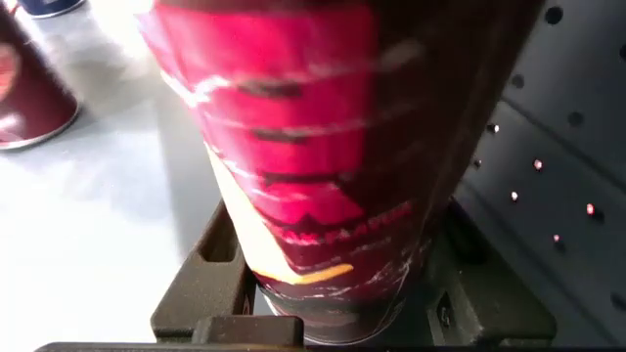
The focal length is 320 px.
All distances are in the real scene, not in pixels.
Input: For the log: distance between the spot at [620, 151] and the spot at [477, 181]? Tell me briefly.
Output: About 2.6 in.
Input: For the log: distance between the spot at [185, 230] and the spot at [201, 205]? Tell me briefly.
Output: About 0.7 in.
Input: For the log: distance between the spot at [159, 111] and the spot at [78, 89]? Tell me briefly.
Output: About 3.5 in.
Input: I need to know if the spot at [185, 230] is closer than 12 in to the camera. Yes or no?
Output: yes
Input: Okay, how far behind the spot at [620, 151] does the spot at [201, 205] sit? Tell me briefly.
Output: Around 3.7 in deeper.
